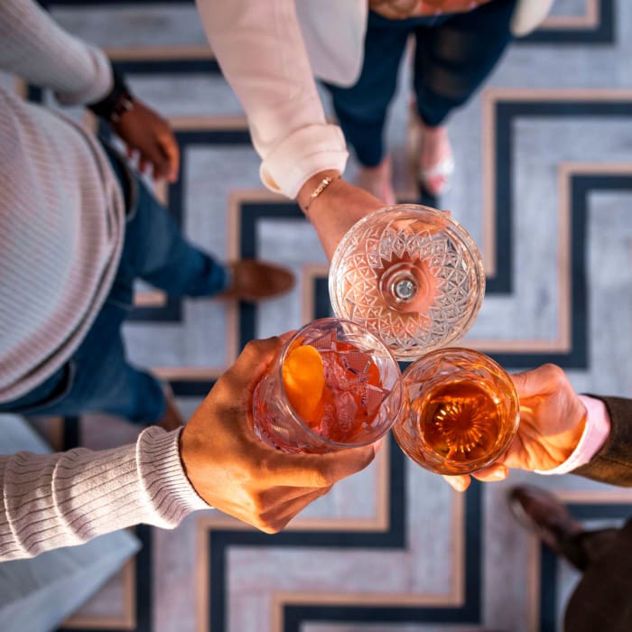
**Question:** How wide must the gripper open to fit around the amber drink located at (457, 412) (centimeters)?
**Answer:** 8.7 cm

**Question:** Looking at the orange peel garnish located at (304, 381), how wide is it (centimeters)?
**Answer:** 2.7 cm

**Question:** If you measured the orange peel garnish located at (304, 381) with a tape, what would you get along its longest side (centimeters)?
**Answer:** 5.3 cm

